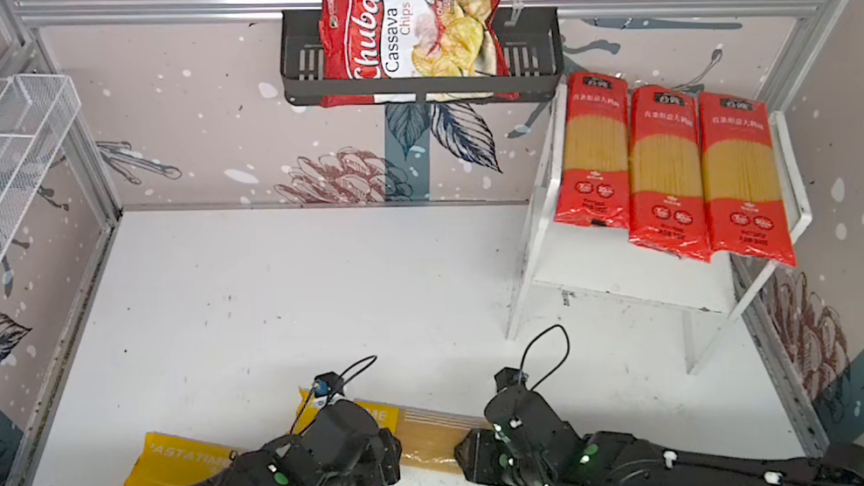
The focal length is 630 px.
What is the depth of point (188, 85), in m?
1.080
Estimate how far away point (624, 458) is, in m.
0.620
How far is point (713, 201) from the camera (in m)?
0.758
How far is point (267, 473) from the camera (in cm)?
63.3
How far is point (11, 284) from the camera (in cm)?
97.3
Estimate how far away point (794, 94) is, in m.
1.045
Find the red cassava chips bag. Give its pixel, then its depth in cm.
(369, 25), 88.5 cm
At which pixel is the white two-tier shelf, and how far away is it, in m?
(711, 293), 0.901 m
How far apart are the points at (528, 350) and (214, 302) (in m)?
0.620
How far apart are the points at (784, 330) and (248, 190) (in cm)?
99.8
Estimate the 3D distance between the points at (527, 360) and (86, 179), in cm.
92.1
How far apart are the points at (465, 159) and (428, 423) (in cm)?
52.7
